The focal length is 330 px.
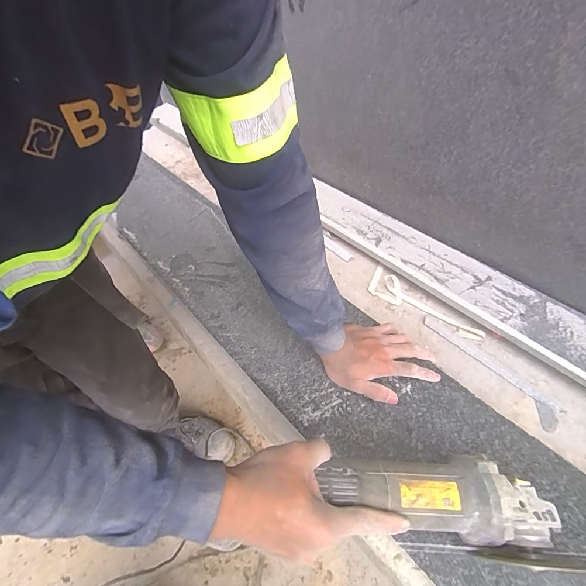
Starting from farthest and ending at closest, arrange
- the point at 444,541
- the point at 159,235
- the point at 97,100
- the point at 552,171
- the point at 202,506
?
the point at 159,235, the point at 552,171, the point at 444,541, the point at 202,506, the point at 97,100

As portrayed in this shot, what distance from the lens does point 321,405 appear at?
1.527 ft

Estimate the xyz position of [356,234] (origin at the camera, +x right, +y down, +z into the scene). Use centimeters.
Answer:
(12.7, -11.8, 66.0)

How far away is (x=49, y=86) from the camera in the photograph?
194mm

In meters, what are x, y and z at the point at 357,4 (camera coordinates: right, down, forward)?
(0.096, -0.428, 0.491)

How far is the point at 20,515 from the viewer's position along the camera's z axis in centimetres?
20.8

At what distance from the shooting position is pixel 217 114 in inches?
9.72

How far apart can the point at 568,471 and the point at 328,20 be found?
28.24 inches

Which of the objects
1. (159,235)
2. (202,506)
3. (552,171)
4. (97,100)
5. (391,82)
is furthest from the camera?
(159,235)

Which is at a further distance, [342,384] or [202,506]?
[342,384]

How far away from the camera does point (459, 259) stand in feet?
1.894

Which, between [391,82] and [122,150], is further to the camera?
[391,82]

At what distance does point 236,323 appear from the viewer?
568mm

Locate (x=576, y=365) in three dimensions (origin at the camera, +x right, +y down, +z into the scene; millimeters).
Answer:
(391, 100, 454)

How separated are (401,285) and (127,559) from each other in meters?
0.970

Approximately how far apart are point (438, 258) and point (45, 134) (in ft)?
1.852

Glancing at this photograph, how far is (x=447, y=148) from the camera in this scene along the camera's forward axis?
1.666 feet

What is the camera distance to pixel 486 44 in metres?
0.401

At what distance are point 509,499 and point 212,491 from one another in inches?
10.49

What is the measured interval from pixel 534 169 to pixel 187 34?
446 millimetres

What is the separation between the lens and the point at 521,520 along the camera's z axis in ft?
0.998

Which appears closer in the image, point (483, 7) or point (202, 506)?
point (202, 506)

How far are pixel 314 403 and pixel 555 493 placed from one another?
29.3 cm
